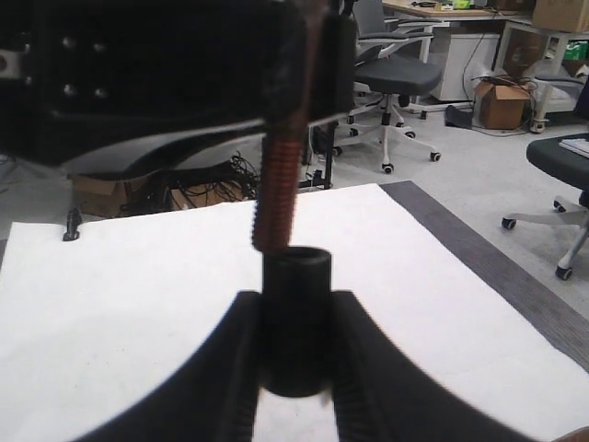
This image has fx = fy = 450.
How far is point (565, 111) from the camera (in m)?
3.381
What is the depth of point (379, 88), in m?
2.408
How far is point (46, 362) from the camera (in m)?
0.469
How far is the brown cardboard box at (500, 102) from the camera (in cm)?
304.5
